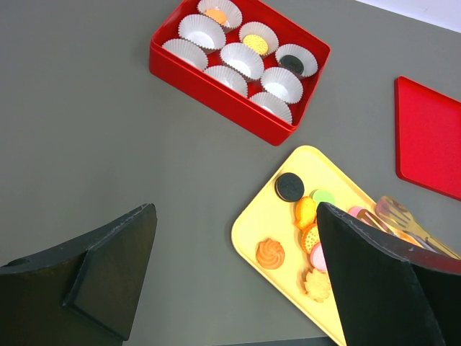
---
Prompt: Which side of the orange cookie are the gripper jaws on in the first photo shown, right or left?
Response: Left

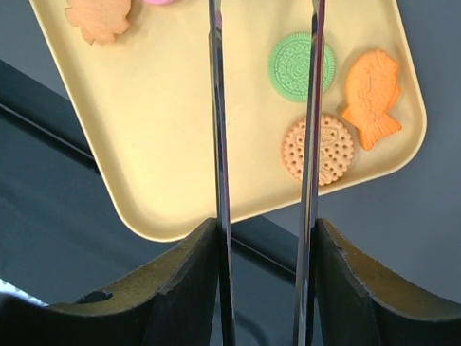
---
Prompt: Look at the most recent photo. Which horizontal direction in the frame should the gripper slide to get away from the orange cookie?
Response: Right

